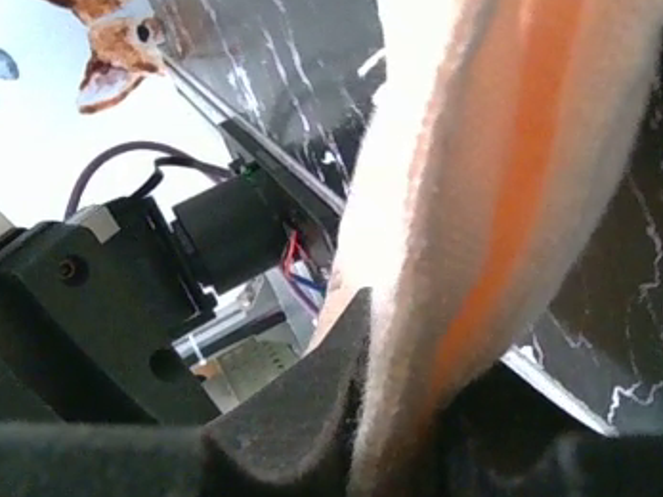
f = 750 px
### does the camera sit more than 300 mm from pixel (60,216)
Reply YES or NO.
YES.

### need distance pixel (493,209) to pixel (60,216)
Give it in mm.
725 mm.

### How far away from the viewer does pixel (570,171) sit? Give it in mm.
90 mm.

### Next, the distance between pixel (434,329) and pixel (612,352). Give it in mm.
117 mm.

